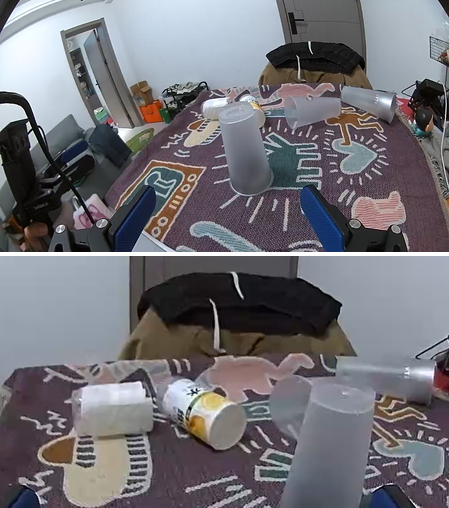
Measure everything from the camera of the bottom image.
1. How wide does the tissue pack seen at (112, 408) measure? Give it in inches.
I'd say 2.8 in.
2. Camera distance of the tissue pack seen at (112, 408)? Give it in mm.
It's roughly 493 mm from the lens.
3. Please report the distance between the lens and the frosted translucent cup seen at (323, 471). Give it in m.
It's roughly 0.297 m from the lens.
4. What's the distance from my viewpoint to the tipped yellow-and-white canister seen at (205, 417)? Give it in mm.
Approximately 479 mm.
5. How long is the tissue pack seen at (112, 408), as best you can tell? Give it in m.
0.107 m end to end.
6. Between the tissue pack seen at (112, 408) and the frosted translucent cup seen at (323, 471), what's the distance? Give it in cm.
Somewhere around 28.9 cm.
